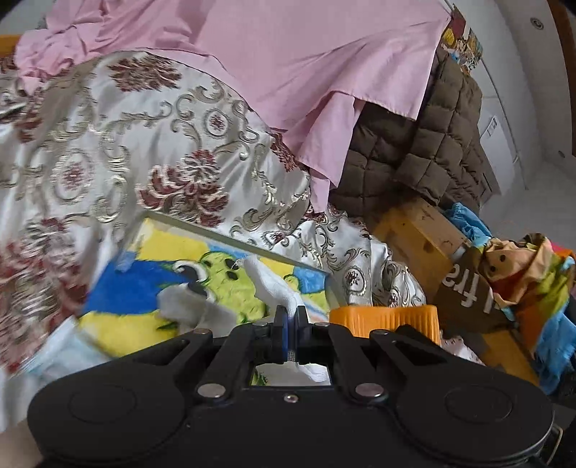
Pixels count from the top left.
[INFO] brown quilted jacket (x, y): <425, 151>
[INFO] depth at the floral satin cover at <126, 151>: 34.7 cm
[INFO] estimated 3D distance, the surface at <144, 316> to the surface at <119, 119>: 31.9 cm
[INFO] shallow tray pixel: <229, 241>
